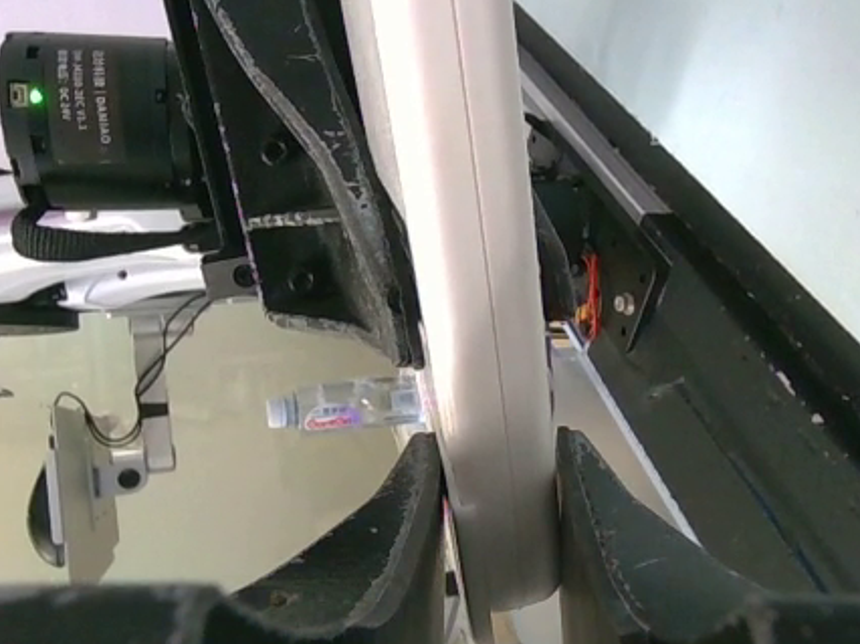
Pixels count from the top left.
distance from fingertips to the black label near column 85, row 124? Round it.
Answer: The fingertips are 19 centimeters from the black label near column 85, row 124.
